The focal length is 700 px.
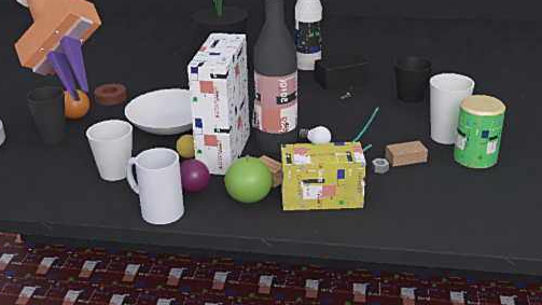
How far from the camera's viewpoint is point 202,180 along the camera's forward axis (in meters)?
1.148

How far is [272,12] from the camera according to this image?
1.179m

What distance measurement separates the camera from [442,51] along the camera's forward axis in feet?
5.545

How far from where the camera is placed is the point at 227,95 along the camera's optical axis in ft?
3.776

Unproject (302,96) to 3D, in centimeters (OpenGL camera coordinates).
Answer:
(6.6, 11.9, -149.0)

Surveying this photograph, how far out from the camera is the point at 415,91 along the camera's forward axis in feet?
4.705

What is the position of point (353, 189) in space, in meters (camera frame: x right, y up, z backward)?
(0.131, -0.058, -1.111)

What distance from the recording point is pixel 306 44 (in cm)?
157.8

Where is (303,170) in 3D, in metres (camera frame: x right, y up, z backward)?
(0.050, -0.028, -1.091)

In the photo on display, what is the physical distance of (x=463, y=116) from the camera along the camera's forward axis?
47.01 inches

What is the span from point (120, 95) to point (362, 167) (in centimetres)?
61.6

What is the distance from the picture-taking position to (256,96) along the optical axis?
1.255m

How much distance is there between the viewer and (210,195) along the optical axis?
1169 millimetres
